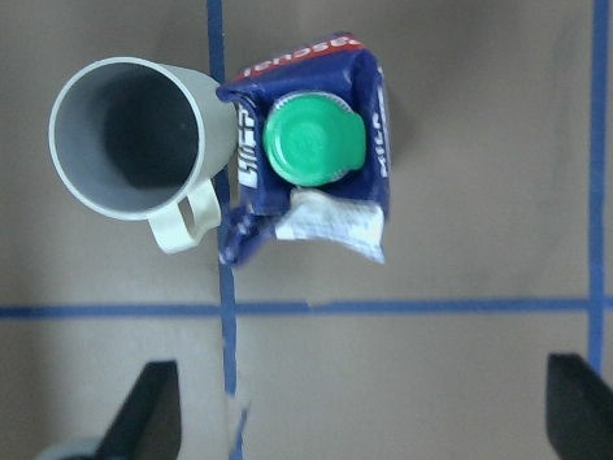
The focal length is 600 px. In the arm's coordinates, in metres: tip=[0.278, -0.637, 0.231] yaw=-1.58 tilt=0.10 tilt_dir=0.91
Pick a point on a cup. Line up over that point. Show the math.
Cup: at (143, 133)
Spot straight below the gripper: (362, 220)
Offset right in the picture: about -0.141 m
Offset up in the picture: about 0.061 m
Picture right, in the arm's axes = (cos(yaw), sin(yaw)) = (cos(-1.58), sin(-1.58)) = (-0.009, -1.000)
Picture up, in the arm's axes = (-sin(yaw), cos(yaw)) = (1.000, -0.009)
Move = offset right * picture right + offset up * picture up = -0.141 * (-0.009, -1.000) + 0.061 * (1.000, -0.009) = (0.062, 0.140) m
Goal = tip + move = (0.278, -0.637) + (0.062, 0.140) = (0.340, -0.497) m
Length of the move = sqrt(0.062^2 + 0.140^2) = 0.153 m
Lined up to begin with (within 0.02 m)? 0.153 >= 0.02, so no
